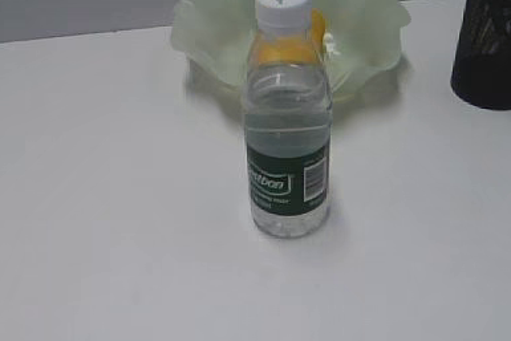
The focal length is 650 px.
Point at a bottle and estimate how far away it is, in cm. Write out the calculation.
Position in the image: (287, 104)
Edges: (243, 110), (331, 110)
Apparent size = 331 − 243 = 88 px
Real size ≈ 5.5 cm
Depth = focal length × real size ÷ apparent size = 650 × 5.5 ÷ 88 = 40.6 cm
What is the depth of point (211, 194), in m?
0.510
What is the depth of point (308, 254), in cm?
46.8
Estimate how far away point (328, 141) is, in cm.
43.4
